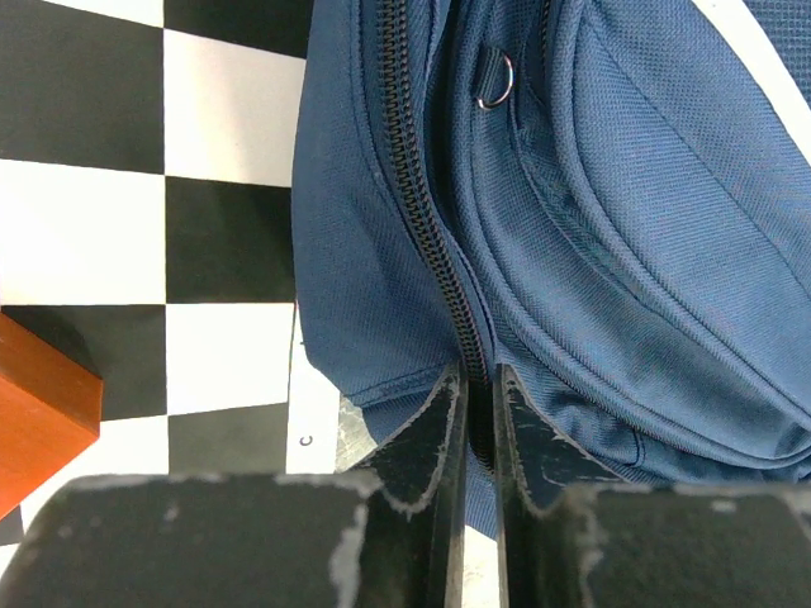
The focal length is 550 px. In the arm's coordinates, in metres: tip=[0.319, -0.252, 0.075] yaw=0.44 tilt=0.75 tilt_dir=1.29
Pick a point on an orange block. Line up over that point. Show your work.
Orange block: pixel (23, 395)
Where the gripper would land: (392, 307)
Gap right in the image ≈ -0.102 m
Gap up in the image ≈ 0.009 m (as if seen from straight overhead; perspective puts the point's pixel below the landing spot)
Image right, in the arm's axes = (cos(yaw), sin(yaw)) = (cos(0.44), sin(0.44)) = (0.905, 0.426)
Image up, in the arm's axes = (-sin(yaw), cos(yaw)) = (-0.426, 0.905)
Move = gap right × image right + gap up × image up = -0.102 × (0.905, 0.426) + 0.009 × (-0.426, 0.905) = (-0.096, -0.035) m
Target = tip + move = (0.319, -0.252) + (-0.096, -0.035) = (0.223, -0.287) m
Distance to move = √((-0.096)² + (-0.035)²) = 0.102 m
Lined up before moving (within 0.02 m)? 0.102 ≥ 0.02, so no
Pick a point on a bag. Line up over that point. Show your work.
Bag: pixel (653, 199)
Where the gripper would land: (392, 307)
Gap right in the image ≈ 0.035 m
Gap up in the image ≈ 0.048 m
Image right, in the arm's axes = (cos(yaw), sin(yaw)) = (cos(0.44), sin(0.44)) = (0.905, 0.426)
Image up, in the arm's axes = (-sin(yaw), cos(yaw)) = (-0.426, 0.905)
Move = gap right × image right + gap up × image up = 0.035 × (0.905, 0.426) + 0.048 × (-0.426, 0.905) = (0.011, 0.058) m
Target = tip + move = (0.319, -0.252) + (0.011, 0.058) = (0.330, -0.194) m
Distance to move = √(0.011² + 0.058²) = 0.059 m
Lined up before moving (within 0.02 m)? 0.059 ≥ 0.02, so no
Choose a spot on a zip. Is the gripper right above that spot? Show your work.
Zip: pixel (395, 81)
Where the gripper would land: (392, 307)
Gap right in the image ≈ -0.025 m
Gap up in the image ≈ 0.074 m
Image right, in the arm's axes = (cos(yaw), sin(yaw)) = (cos(0.44), sin(0.44)) = (0.905, 0.426)
Image up, in the arm's axes = (-sin(yaw), cos(yaw)) = (-0.426, 0.905)
Move = gap right × image right + gap up × image up = -0.025 × (0.905, 0.426) + 0.074 × (-0.426, 0.905) = (-0.054, 0.056) m
Target = tip + move = (0.319, -0.252) + (-0.054, 0.056) = (0.265, -0.196) m
Distance to move = √((-0.054)² + 0.056²) = 0.078 m
Lined up (within 0.02 m)? 0.078 ≥ 0.02, so no
